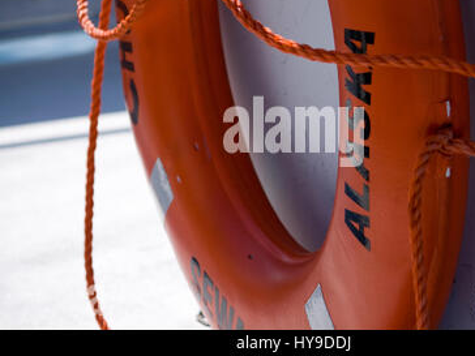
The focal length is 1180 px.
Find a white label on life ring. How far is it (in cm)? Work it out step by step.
Location: (161, 187)
Edge pixels: (157, 158), (165, 218)
Apparent size = √((165 − 157)² + (218 − 158)²) = 61 px
Physical size ≈ 6.5 cm
Distance = focal length × physical size ÷ apparent size = 1180 × 6.5 ÷ 61 = 125.7 cm
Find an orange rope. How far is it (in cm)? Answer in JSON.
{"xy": [94, 140], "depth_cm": 126.2}
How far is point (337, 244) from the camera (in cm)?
106.7
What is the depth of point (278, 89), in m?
1.299
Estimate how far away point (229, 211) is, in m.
1.252
